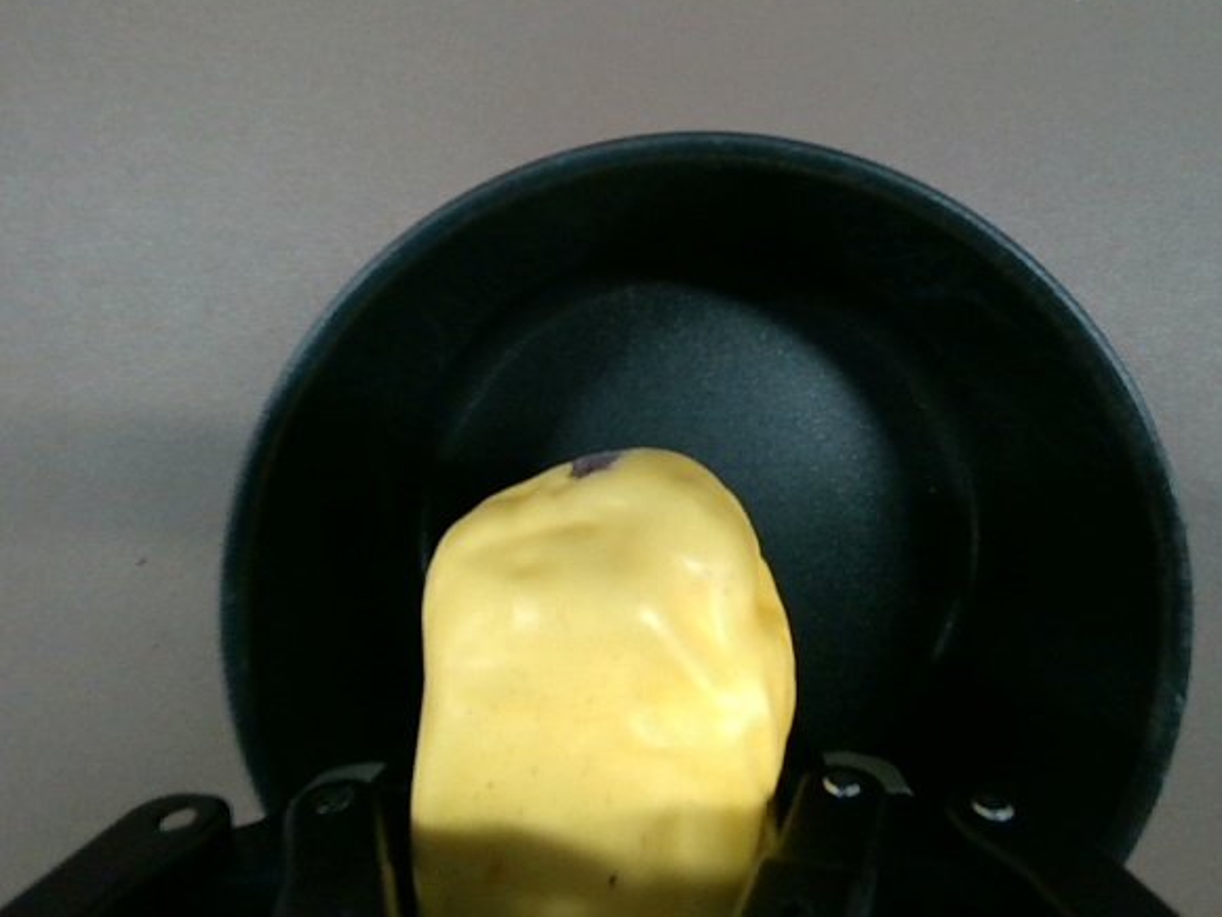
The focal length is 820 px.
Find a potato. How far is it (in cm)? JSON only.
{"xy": [607, 688], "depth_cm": 10.4}
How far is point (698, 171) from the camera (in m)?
0.144
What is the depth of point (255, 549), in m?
0.156
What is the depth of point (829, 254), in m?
0.187
